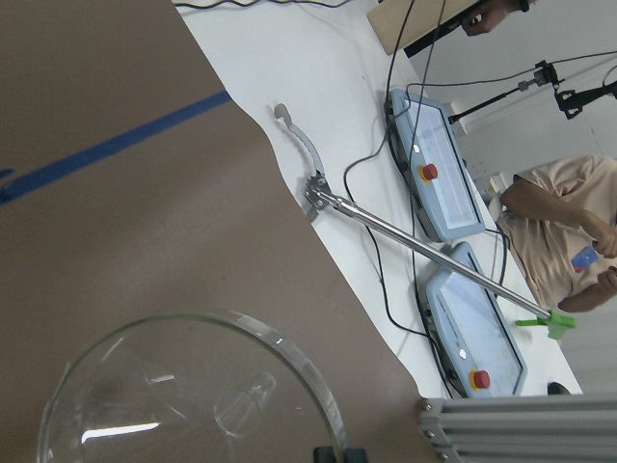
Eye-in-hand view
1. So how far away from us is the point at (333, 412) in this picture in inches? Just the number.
6.9
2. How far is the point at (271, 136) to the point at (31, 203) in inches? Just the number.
14.1
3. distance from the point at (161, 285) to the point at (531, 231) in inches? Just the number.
55.3
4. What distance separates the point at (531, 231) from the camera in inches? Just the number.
56.7
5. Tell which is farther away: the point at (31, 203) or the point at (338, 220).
point at (338, 220)
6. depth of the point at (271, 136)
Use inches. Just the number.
22.7
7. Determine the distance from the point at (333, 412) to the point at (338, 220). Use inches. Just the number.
18.1
